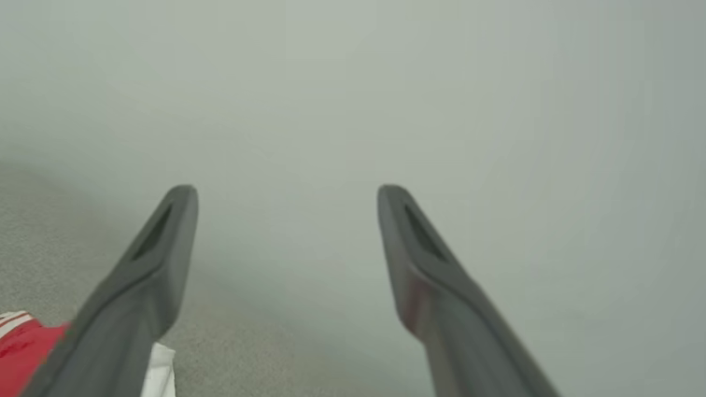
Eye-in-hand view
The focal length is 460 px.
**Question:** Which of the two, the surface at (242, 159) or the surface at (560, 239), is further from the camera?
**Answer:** the surface at (242, 159)

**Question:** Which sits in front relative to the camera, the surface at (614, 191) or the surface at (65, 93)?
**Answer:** the surface at (614, 191)

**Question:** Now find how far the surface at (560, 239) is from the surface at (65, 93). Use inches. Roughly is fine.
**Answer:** 29 inches

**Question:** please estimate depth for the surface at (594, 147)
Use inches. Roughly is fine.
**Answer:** 19 inches

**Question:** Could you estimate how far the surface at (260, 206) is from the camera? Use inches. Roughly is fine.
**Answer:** 24 inches

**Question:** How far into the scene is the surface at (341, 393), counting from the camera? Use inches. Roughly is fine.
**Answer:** 16 inches

